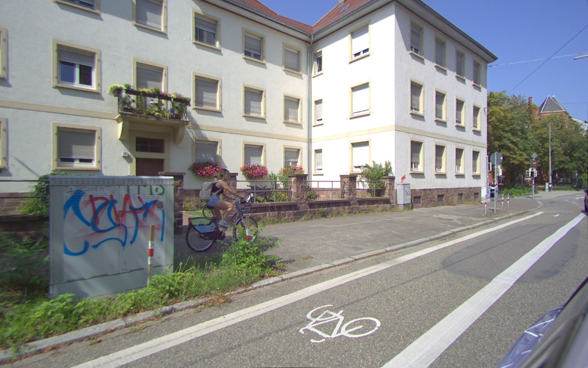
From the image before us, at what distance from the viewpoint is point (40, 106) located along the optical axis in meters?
11.0

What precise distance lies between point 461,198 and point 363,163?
783cm

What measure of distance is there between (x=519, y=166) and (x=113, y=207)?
176 ft

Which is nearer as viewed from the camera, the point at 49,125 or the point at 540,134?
the point at 49,125

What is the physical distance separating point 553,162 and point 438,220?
47.8 meters

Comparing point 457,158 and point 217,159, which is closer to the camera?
point 217,159

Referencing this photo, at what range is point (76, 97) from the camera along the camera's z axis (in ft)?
38.4

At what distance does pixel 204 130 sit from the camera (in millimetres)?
14941

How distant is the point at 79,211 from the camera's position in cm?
370

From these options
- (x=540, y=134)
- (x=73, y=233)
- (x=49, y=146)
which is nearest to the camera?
(x=73, y=233)

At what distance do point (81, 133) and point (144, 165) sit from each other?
2583 mm

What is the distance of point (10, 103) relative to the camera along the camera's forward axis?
10529 mm

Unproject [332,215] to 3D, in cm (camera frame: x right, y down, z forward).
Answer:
(163, 132, 1182)

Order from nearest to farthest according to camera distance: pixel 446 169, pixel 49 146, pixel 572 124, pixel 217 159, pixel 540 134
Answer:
pixel 49 146
pixel 217 159
pixel 446 169
pixel 540 134
pixel 572 124

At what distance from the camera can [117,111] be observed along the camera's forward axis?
12584 mm

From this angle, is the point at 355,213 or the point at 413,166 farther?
the point at 413,166

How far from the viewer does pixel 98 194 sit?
3.81m

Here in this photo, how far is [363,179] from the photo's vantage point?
16280 millimetres

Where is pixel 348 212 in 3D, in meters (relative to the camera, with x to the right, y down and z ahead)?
(2.40, 1.24, 12.41)

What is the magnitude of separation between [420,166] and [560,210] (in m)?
7.61

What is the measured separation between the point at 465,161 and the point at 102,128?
20.5 meters

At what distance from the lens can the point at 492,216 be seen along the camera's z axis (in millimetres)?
13225

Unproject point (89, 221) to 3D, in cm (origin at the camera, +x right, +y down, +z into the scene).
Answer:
(-247, 48, 376)
